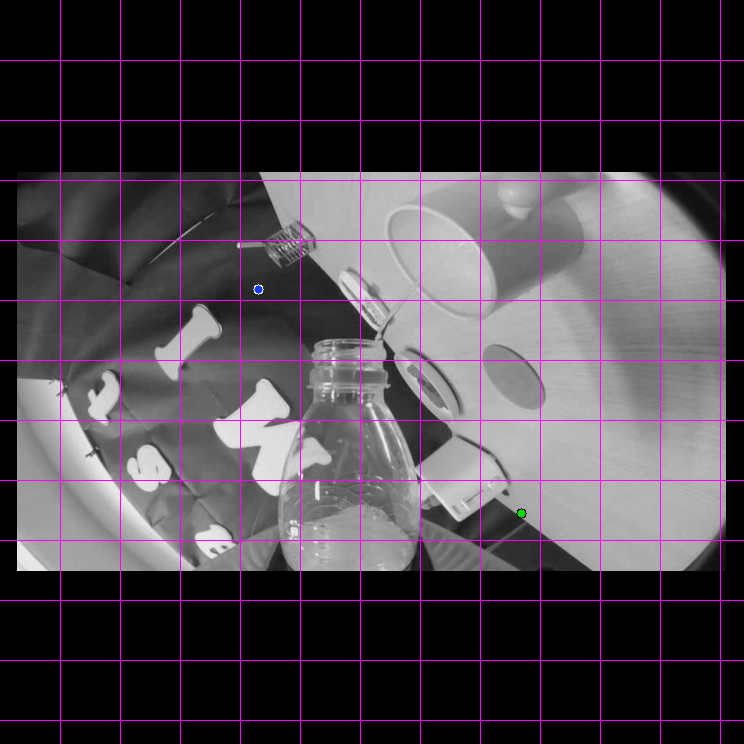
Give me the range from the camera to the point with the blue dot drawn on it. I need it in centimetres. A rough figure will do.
83
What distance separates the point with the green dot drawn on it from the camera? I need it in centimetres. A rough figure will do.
60
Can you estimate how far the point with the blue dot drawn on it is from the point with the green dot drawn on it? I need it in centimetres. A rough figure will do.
113
